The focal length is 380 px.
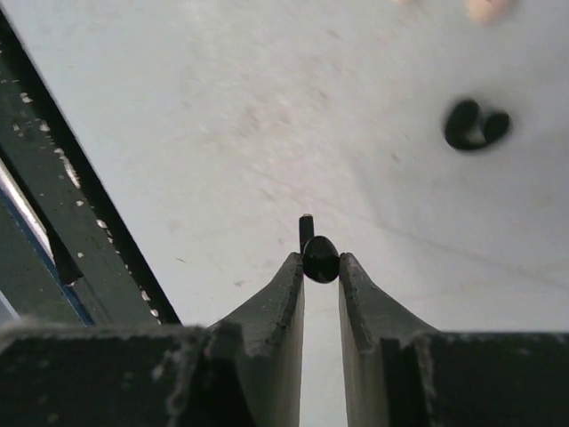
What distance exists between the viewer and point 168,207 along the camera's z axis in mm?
229

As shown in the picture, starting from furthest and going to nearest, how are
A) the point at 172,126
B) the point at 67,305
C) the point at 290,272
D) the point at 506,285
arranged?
the point at 67,305 → the point at 172,126 → the point at 506,285 → the point at 290,272

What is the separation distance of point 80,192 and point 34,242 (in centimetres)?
6.1

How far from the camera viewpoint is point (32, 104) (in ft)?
0.759

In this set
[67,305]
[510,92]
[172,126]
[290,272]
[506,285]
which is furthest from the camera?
[67,305]

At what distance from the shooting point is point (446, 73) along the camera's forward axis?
15.3 cm

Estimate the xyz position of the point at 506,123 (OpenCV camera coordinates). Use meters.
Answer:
(0.089, -0.036, 0.145)

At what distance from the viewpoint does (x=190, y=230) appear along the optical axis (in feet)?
0.754

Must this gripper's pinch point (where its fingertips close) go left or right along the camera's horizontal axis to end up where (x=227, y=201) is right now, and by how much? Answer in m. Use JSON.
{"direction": "left", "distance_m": 0.045}

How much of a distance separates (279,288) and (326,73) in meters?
0.108

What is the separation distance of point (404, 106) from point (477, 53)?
3.5cm

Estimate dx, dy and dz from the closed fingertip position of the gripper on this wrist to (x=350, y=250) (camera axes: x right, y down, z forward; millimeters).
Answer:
(21, 1, 51)

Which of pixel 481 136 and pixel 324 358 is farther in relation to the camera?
pixel 324 358

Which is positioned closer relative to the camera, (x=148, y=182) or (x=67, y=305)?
(x=148, y=182)

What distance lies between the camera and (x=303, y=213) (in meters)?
0.201

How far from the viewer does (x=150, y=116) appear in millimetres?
209

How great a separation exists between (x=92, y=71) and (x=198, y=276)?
0.127m

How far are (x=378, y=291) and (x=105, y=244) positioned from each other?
20.7 centimetres

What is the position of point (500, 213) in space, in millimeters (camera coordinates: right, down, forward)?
(99, 0, 167)

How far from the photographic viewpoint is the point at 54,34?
0.209 metres

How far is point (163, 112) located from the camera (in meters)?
0.206

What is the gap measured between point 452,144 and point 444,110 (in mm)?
15

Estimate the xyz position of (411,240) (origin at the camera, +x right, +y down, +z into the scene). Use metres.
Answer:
(0.064, 0.014, 0.187)

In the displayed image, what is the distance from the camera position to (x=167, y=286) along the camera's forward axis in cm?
25.4

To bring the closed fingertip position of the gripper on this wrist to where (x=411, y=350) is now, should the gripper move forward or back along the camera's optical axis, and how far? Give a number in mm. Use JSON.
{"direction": "back", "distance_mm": 112}

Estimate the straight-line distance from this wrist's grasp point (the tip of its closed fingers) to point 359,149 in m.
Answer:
0.060
